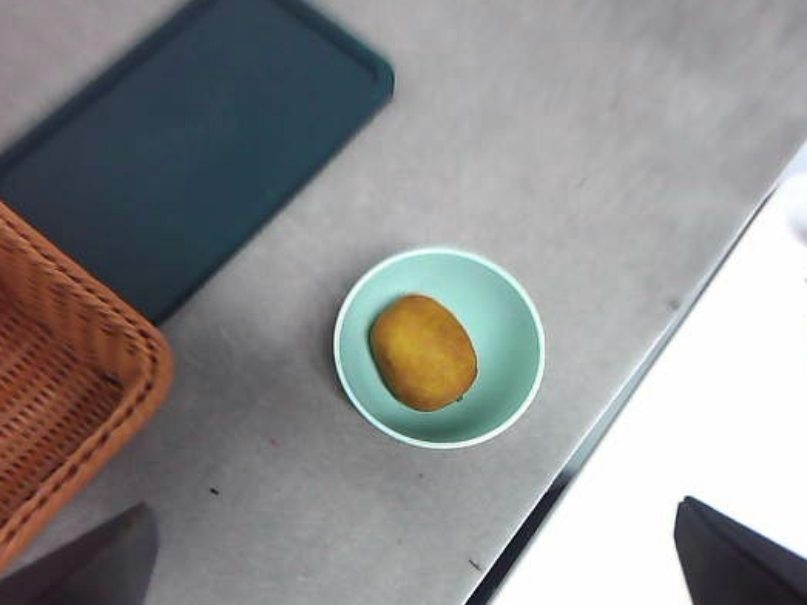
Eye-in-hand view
Which way does the wicker basket at (39, 372) travel if it's shoved outward, away from the photo's middle, right or left?
Answer:
left
Sorting detections by x ascending, would the wicker basket at (39, 372) come before or after an object sitting exactly at the image centre?
Answer:
before
